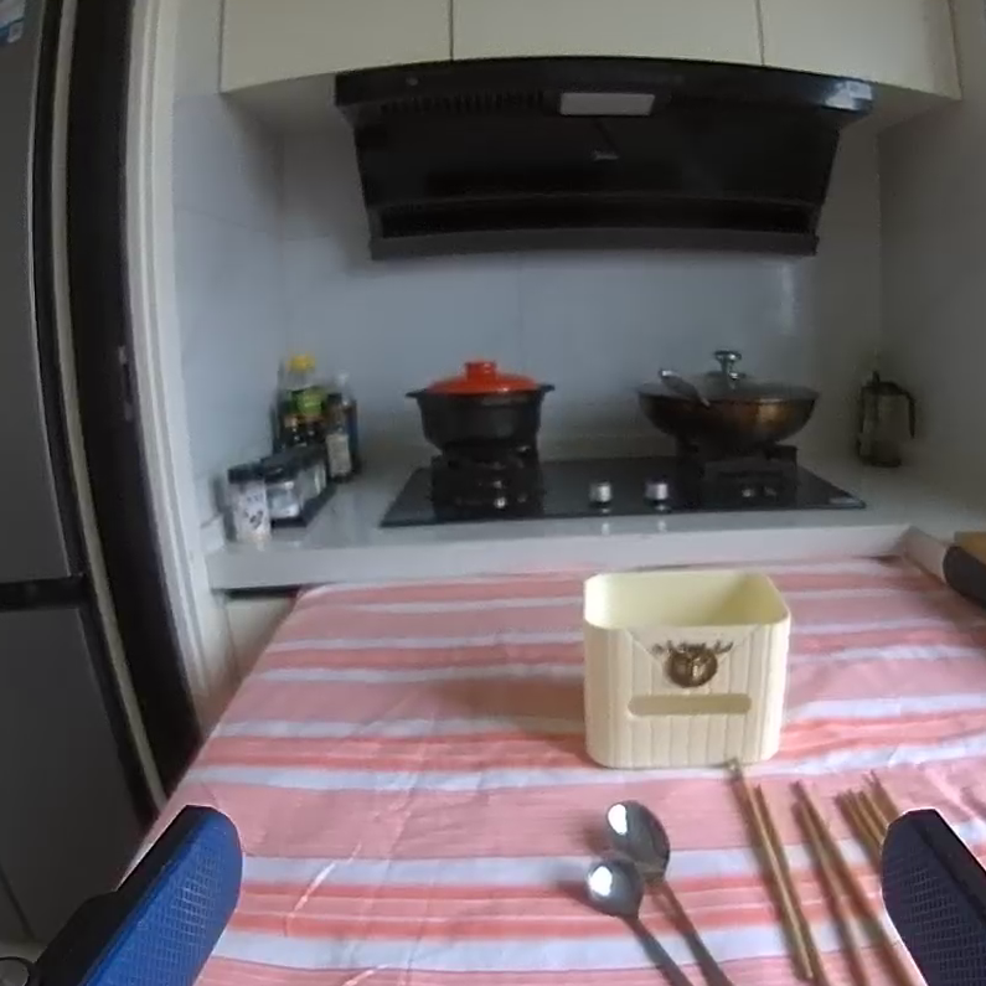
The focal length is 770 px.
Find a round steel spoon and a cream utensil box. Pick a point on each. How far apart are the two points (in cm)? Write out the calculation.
Round steel spoon: at (635, 830), depth ~ 50.4 cm
Cream utensil box: at (683, 651), depth ~ 56.7 cm
Difference in the image plane ~ 12.5 cm
Depth difference = 56.7 - 50.4 = 6.3 cm
Total distance = sqrt(difference in the image plane**2 + depth difference**2) = sqrt(12.5**2 + 6.3**2) = 14.0 cm
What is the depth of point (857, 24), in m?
0.951
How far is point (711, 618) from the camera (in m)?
0.686
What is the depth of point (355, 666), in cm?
78.8
